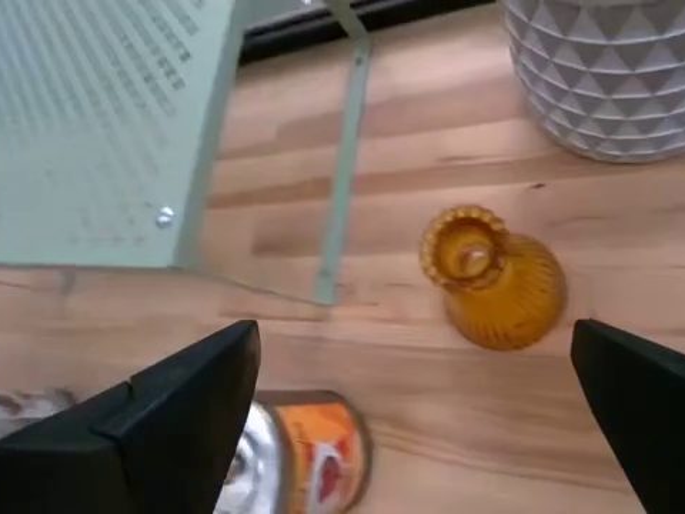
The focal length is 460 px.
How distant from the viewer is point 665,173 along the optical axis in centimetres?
23.6

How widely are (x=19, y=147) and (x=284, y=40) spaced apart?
0.688 feet

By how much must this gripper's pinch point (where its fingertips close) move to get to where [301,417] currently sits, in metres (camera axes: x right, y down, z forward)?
(-0.040, 0.062, 0.127)

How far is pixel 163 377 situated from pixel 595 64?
0.627 ft

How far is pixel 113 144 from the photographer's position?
247 mm

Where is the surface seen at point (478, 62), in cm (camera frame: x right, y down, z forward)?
(9.4, -13.3, 30.9)

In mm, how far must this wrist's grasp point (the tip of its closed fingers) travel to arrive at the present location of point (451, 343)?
173

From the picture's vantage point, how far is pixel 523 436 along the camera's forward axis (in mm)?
240

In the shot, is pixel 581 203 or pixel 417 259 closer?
pixel 581 203

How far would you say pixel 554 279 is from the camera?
0.234 meters

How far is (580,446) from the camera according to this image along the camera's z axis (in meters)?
0.226

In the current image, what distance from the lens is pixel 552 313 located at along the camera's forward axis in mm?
237

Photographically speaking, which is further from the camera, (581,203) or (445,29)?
(445,29)

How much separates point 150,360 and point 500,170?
1.009ft

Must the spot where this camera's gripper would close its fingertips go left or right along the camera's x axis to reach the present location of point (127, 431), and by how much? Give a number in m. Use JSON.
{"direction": "left", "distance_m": 0.047}

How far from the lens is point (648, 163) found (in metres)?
0.240

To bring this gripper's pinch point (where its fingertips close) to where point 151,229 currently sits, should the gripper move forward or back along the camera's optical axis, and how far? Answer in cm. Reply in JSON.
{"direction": "forward", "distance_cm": 10.6}

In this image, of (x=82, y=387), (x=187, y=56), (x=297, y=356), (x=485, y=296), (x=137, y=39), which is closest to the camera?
(x=485, y=296)

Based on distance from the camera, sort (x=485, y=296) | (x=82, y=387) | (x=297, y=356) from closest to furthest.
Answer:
(x=485, y=296), (x=297, y=356), (x=82, y=387)

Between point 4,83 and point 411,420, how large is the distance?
347 millimetres

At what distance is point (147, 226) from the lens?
21.5 cm

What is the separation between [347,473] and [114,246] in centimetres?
16.6

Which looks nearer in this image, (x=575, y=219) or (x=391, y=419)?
(x=575, y=219)

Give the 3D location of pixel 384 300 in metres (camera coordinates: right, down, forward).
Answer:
(0.028, 0.028, 0.300)

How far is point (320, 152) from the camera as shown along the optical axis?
35.8 centimetres

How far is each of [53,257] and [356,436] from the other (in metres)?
0.186

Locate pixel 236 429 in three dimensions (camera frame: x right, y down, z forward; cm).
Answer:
(-2.1, 3.5, 9.5)
